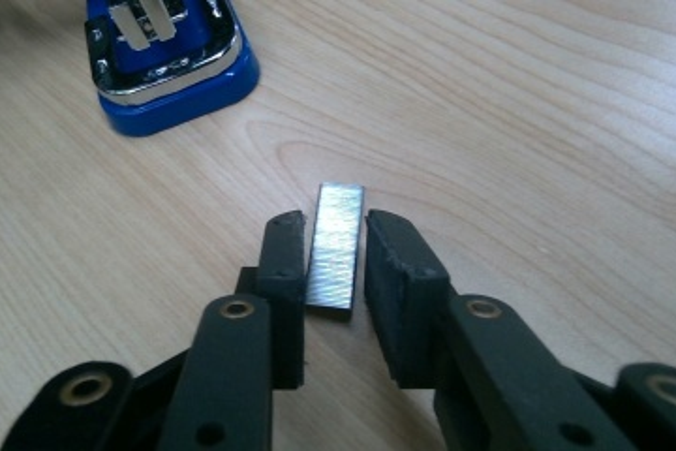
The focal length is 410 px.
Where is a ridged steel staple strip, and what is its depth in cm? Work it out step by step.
Location: (335, 247)
Edges: (328, 307), (341, 185)
Span in pixels = sqrt((341 - 328)**2 + (307 - 185)**2) = 123 px
True span ~ 3.2 cm
Depth = focal length * true span / span in pixels = 410 * 3.2 / 123 = 10.7 cm
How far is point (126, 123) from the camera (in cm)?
14.0
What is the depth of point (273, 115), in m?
0.143
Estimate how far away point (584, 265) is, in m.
0.106
